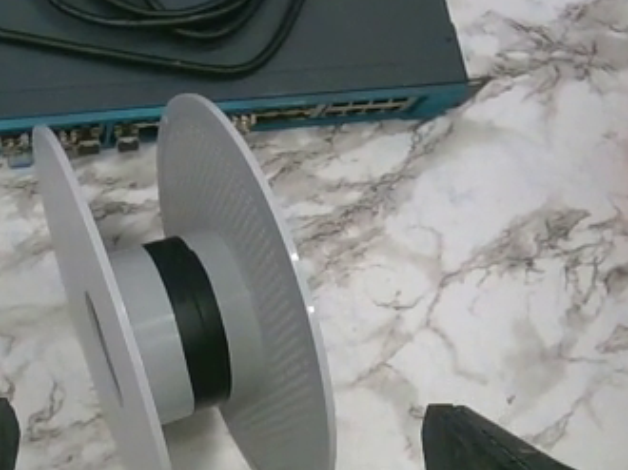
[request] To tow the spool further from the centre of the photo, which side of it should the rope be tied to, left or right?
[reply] Left.
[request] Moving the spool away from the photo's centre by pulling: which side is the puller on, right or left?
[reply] Left.
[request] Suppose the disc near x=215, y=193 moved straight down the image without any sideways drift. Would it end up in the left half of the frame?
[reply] Yes.
